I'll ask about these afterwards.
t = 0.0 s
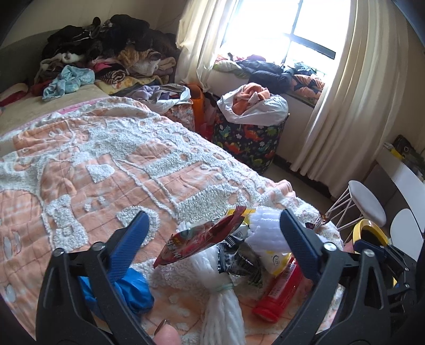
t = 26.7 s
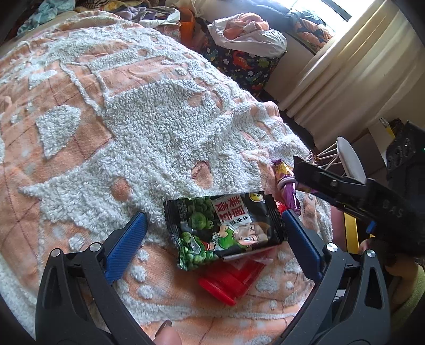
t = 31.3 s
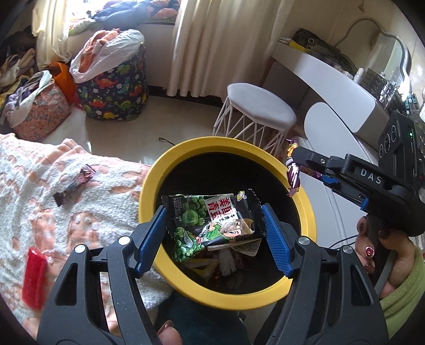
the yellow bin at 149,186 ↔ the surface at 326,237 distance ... 53.4 cm
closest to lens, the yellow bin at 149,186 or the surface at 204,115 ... The yellow bin at 149,186
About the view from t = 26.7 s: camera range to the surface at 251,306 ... 10.0 cm
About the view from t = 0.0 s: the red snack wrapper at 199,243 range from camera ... 12.3 cm
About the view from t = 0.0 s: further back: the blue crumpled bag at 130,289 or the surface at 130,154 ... The surface at 130,154
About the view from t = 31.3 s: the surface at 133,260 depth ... 6.2 cm
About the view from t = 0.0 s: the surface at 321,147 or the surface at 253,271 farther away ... The surface at 321,147
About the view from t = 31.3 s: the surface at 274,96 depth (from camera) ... 75.2 cm
